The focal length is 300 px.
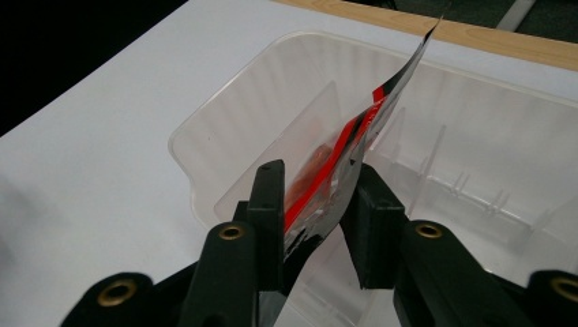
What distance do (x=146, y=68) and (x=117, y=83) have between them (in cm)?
4.1

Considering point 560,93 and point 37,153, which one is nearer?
point 560,93

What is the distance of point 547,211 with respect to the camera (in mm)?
181

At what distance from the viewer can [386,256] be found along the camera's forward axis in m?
0.08

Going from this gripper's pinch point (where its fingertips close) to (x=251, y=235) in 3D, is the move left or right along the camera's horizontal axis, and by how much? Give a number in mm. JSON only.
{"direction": "left", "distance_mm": 17}

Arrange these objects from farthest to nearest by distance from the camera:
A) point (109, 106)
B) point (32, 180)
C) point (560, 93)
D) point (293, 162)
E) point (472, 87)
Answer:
point (109, 106) → point (32, 180) → point (560, 93) → point (293, 162) → point (472, 87)

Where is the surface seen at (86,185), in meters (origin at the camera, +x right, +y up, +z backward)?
(-0.200, -0.023, -0.291)

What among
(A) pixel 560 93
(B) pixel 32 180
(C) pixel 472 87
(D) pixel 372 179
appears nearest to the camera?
(D) pixel 372 179

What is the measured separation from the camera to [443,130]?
6.79 inches

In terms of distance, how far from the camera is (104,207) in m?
0.27

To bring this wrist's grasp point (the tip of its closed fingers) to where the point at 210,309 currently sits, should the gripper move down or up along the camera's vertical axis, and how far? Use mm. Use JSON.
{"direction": "down", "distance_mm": 18}

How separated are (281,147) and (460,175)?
0.413ft

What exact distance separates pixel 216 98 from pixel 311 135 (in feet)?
0.24

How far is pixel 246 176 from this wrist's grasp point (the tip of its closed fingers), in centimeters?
8.1

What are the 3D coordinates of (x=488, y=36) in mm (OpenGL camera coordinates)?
(219, 139, -322)

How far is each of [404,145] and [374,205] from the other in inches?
6.40

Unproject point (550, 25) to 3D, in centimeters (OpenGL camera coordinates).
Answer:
(112.2, 59.3, -126.5)

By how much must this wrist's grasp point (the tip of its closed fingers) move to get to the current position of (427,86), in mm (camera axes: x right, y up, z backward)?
(73, 52, -63)

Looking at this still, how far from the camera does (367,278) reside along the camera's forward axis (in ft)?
0.26

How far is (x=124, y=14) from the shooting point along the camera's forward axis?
0.47 m

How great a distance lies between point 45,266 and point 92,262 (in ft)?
0.15

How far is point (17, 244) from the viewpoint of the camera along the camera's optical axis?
0.879 ft

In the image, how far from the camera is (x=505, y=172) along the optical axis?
0.592 ft

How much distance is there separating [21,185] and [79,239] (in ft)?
0.38

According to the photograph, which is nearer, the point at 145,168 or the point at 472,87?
the point at 472,87

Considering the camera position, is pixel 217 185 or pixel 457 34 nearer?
pixel 217 185

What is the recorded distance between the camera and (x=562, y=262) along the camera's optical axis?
0.18 m
